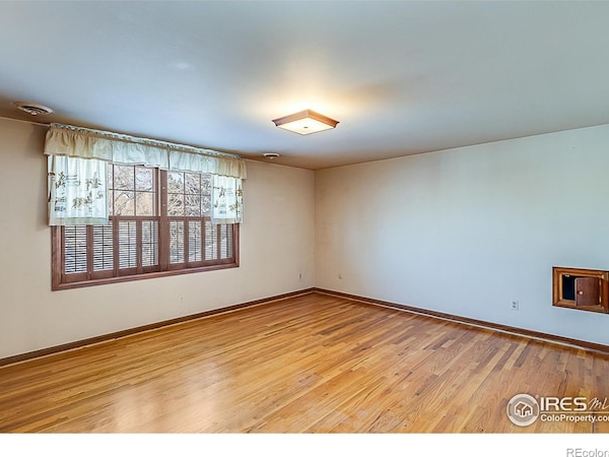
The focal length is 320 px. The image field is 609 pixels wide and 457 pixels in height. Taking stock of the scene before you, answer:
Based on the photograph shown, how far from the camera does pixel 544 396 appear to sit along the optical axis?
8.28 ft

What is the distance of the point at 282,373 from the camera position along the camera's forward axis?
2937 millimetres

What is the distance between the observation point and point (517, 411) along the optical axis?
2310 mm

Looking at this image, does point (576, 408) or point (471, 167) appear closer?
point (576, 408)

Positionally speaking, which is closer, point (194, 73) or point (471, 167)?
point (194, 73)

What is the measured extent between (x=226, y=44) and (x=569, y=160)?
3817mm

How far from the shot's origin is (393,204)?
5.12m

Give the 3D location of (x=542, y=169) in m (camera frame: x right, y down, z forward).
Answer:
(2.77, -0.69, 3.75)

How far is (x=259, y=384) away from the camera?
2.73 meters

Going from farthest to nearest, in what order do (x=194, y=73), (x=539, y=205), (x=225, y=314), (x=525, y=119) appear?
(x=225, y=314) → (x=539, y=205) → (x=525, y=119) → (x=194, y=73)

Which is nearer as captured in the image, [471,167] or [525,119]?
[525,119]

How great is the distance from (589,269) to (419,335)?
192 centimetres

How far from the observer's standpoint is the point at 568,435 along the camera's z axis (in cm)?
204

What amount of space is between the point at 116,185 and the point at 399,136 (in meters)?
3.43

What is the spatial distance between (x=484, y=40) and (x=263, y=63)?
129 cm

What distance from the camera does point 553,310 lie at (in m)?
3.69

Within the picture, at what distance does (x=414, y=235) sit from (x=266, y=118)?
2.93 meters

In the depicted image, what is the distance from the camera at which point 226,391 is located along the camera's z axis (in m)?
2.63

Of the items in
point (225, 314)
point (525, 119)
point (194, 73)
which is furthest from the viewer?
point (225, 314)

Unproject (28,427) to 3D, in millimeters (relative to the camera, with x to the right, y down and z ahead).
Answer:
(-1837, 1323, 2170)

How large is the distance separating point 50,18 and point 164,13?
1.91 ft

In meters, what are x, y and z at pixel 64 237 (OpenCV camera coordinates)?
(-2.59, 0.09, 3.51)

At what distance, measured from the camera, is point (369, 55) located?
1945mm
